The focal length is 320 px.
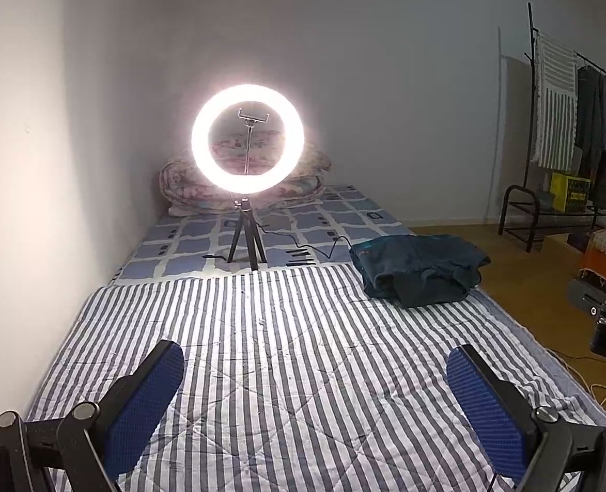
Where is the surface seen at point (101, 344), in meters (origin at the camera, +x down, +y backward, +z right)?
(0.191, -0.521, -0.404)

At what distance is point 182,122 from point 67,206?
1019mm

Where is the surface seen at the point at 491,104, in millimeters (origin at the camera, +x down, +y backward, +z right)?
(-1035, -1830, 1340)

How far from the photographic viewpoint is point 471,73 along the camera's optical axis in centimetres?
171.9

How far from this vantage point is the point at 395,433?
0.357 metres

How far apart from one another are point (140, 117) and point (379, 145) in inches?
51.80

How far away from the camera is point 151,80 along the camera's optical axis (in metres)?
1.222

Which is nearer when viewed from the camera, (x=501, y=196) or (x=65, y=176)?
(x=65, y=176)

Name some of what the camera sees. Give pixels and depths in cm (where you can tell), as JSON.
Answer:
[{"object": "blue-and-white striped quilt", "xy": [291, 373], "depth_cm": 48.3}, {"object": "lit ring light", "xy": [247, 139]}]

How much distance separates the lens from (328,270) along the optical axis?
80.6 cm

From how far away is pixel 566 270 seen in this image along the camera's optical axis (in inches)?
56.47

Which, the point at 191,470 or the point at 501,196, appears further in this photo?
the point at 501,196

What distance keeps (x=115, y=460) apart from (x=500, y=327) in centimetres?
66.0

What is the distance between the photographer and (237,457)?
330 mm

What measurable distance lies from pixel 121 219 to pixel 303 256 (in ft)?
2.177

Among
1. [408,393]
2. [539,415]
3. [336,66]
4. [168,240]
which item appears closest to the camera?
[539,415]

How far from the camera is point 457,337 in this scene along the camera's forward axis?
539 mm

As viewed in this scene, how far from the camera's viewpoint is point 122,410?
0.074m
